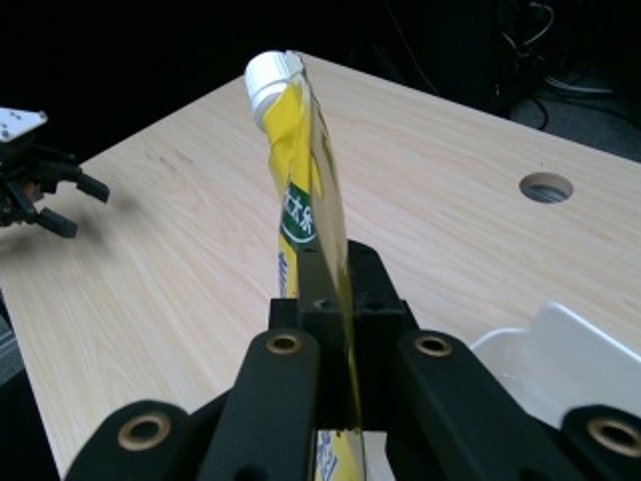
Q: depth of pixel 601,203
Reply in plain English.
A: Pixel 601,203 is at a depth of 438 millimeters.
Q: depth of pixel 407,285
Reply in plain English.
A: Pixel 407,285 is at a depth of 409 millimeters.
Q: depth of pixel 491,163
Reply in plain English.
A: Pixel 491,163 is at a depth of 505 millimeters.
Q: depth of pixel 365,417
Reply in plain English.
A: Pixel 365,417 is at a depth of 80 millimeters.
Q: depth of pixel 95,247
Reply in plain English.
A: Pixel 95,247 is at a depth of 526 millimeters.
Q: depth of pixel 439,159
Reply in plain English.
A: Pixel 439,159 is at a depth of 526 millimeters.
